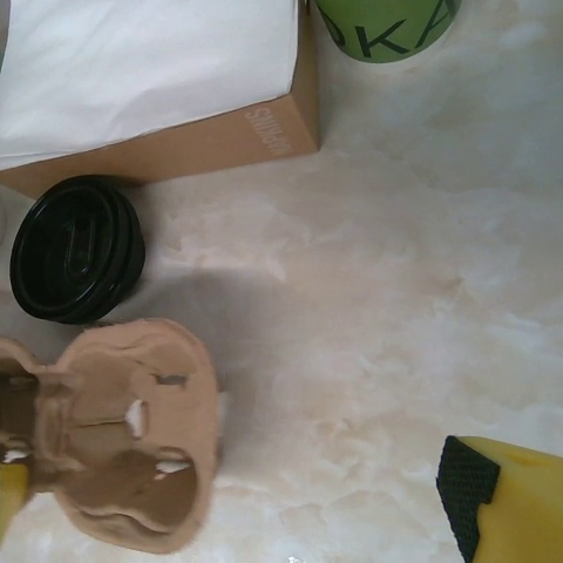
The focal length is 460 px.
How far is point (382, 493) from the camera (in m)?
0.21
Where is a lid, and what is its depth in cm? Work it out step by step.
Pixel: (79, 251)
Edge pixels: (77, 177), (77, 323)
Size in pixels = 323 - 177 = 146 px
Physical size ≈ 8.9 cm
Distance = focal length · physical size / size in pixels = 460 · 8.9 / 146 = 28.0 cm
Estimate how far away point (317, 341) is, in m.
0.24
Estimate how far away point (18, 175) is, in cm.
28.4
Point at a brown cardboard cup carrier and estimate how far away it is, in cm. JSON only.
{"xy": [115, 422], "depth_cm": 25.4}
